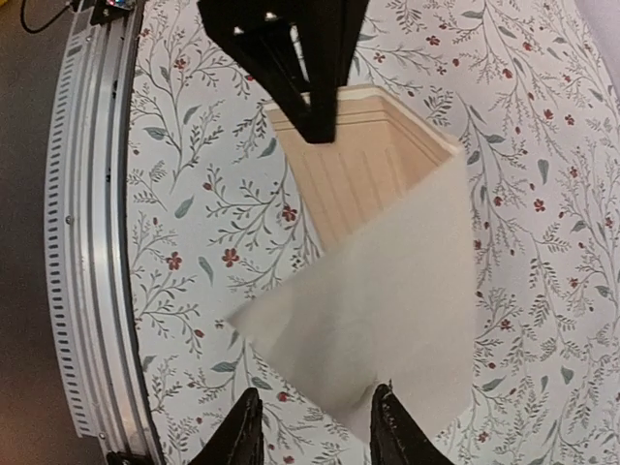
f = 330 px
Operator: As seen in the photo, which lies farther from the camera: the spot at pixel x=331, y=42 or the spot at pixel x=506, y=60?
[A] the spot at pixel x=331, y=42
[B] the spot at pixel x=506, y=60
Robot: [B]
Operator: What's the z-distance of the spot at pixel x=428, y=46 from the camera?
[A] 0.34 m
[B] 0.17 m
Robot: [A]
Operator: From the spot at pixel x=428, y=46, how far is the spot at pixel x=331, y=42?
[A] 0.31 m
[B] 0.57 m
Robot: [A]
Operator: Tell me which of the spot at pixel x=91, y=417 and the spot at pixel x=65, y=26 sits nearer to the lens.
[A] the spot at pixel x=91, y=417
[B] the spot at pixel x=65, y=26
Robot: [A]
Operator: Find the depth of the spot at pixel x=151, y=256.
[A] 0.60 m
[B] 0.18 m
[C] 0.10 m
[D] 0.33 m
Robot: [D]
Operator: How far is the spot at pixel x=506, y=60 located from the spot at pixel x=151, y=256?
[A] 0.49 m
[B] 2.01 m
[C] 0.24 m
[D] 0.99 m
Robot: [A]
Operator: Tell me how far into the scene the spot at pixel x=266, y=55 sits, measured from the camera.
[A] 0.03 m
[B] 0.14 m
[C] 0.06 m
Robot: [B]
